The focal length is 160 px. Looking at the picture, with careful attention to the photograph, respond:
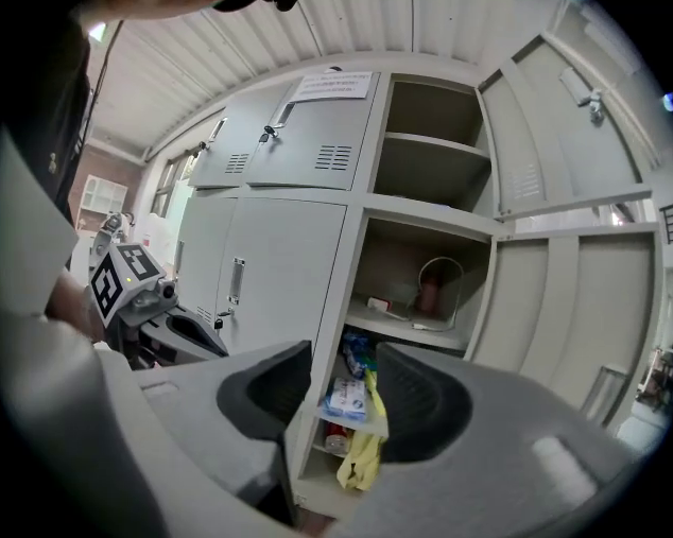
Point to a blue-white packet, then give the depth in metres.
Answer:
(346, 399), 0.293 metres

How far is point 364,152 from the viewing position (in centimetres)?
27.5

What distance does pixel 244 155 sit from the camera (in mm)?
357

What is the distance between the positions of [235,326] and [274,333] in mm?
121

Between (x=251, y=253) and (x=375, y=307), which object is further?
(x=375, y=307)

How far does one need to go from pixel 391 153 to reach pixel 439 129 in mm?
271

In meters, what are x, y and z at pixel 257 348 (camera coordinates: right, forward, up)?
(-0.181, 0.326, -0.183)

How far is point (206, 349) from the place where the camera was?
14.5 centimetres

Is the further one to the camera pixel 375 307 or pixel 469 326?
pixel 375 307

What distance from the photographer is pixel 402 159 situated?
0.392 meters

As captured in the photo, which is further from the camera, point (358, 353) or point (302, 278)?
point (358, 353)

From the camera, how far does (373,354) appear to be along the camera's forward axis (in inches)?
18.89

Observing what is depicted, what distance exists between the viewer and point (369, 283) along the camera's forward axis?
2.233 feet

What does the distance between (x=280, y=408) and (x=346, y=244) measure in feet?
0.808

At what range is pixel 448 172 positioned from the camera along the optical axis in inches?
14.76

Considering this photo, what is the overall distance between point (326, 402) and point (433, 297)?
48.9cm

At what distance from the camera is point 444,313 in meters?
0.455

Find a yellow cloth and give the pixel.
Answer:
[363,458]

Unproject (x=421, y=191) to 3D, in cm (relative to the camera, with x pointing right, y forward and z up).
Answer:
(33.7, 54.9, 30.5)
